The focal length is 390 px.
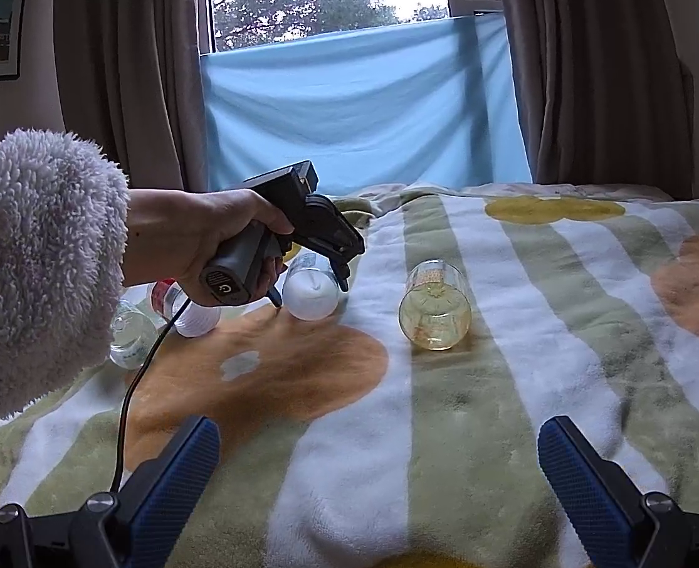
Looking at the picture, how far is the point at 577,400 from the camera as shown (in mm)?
207

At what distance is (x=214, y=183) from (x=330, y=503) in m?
1.300

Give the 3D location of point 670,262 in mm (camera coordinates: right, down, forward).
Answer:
(392, -35, 352)

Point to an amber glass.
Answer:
(434, 306)

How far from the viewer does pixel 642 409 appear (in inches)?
7.50

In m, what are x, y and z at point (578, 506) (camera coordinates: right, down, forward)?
(0.060, 0.058, 0.076)

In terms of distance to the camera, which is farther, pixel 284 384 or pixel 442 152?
pixel 442 152

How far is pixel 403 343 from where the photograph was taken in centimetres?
33.0

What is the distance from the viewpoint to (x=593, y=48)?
793mm

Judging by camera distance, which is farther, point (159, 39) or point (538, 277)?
point (159, 39)

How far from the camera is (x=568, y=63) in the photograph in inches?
32.26

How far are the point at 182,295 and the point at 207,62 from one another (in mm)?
1124

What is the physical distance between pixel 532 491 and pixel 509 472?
1.8cm

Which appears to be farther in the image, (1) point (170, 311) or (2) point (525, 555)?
(1) point (170, 311)

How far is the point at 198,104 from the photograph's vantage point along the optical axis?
1097mm

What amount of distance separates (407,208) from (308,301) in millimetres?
376

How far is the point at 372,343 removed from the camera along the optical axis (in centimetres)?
33.5

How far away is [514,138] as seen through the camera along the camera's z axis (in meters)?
1.100
